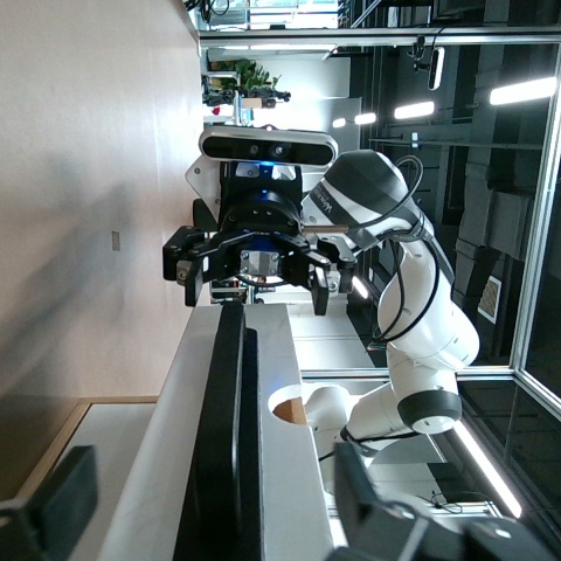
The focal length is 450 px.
distance from camera to the handle seen at <224, 444>? In cm, please. Roughly is fine. 16
